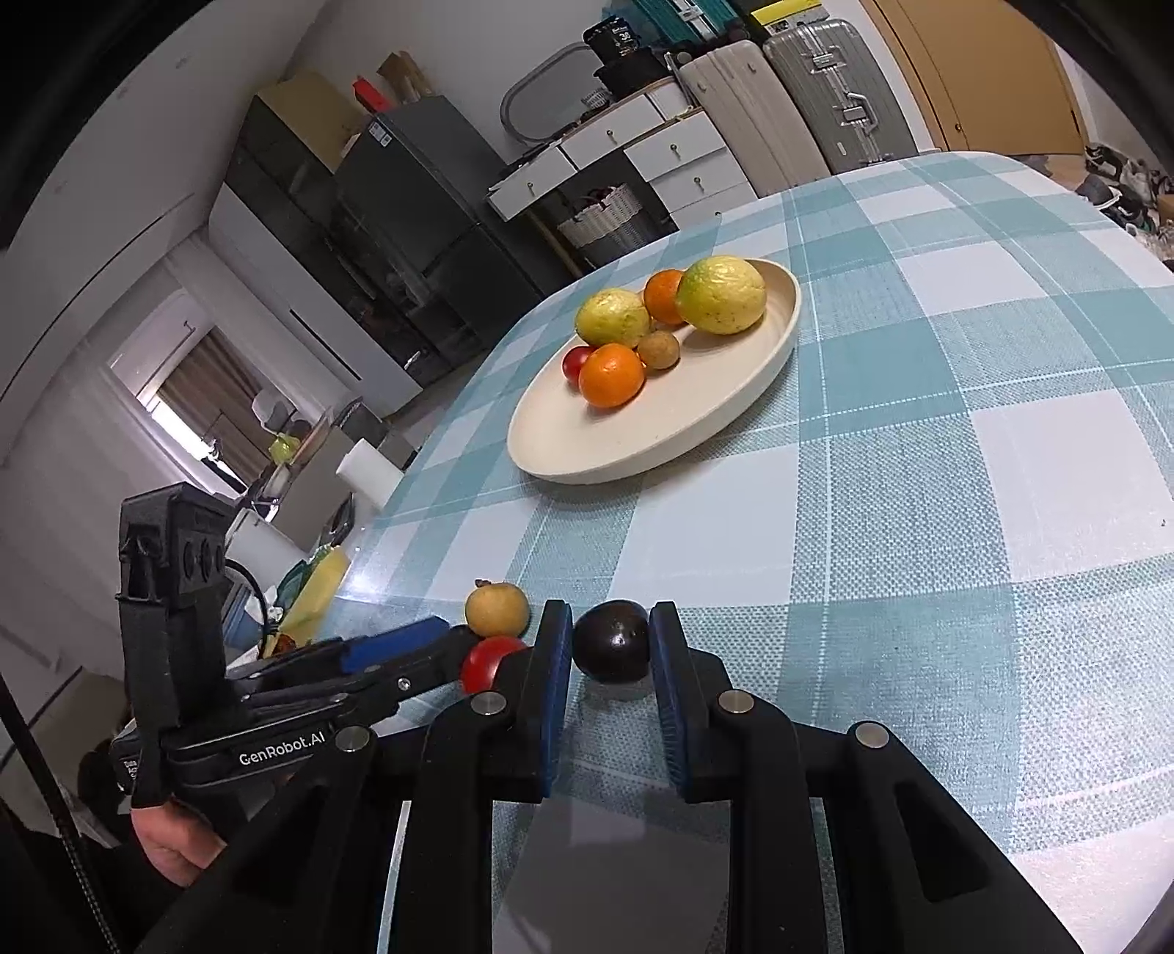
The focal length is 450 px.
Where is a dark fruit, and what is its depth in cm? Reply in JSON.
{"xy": [609, 641], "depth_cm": 11.7}
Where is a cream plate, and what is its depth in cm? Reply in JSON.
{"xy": [564, 442], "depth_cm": 28.2}
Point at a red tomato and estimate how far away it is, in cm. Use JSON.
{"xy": [478, 667], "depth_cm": 16.0}
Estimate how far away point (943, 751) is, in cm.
7.9
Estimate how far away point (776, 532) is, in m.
0.156
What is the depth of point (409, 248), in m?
1.839
